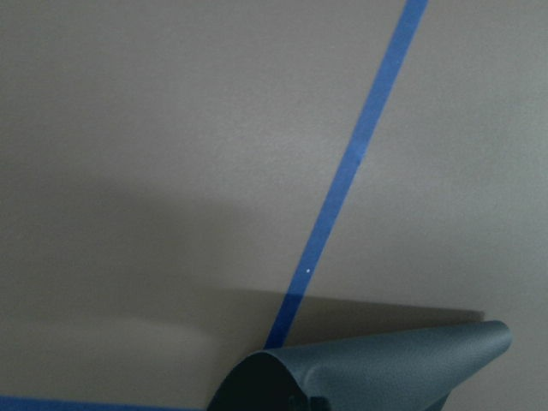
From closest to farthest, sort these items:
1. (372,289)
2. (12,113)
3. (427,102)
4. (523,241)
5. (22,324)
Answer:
(12,113) → (22,324) → (427,102) → (372,289) → (523,241)

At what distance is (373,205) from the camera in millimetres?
215

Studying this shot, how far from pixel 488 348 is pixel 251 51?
0.214 meters

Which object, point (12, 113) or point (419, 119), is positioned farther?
point (419, 119)

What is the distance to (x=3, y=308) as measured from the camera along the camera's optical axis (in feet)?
0.564

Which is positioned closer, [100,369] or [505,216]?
[100,369]

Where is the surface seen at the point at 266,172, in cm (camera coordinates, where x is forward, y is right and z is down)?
(18.9, -0.4, -1.5)

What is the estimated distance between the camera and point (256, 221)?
0.196m

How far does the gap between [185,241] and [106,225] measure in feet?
0.116

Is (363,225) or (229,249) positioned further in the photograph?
(363,225)

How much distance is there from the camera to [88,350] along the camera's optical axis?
0.191 meters

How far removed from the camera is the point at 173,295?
0.195 meters

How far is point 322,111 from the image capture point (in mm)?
188

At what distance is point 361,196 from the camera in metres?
0.211

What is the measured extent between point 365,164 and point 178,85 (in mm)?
100

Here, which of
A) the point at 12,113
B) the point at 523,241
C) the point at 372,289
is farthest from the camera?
the point at 523,241

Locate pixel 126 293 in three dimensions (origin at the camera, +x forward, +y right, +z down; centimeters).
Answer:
(18.7, -7.0, 4.2)

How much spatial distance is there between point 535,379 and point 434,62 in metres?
0.277

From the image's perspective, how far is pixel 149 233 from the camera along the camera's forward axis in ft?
0.593

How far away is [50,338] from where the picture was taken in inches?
7.21

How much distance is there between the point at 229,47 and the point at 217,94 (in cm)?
2.0

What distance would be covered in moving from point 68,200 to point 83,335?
0.222 feet

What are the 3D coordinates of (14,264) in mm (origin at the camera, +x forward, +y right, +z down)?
(167, -110, 26)
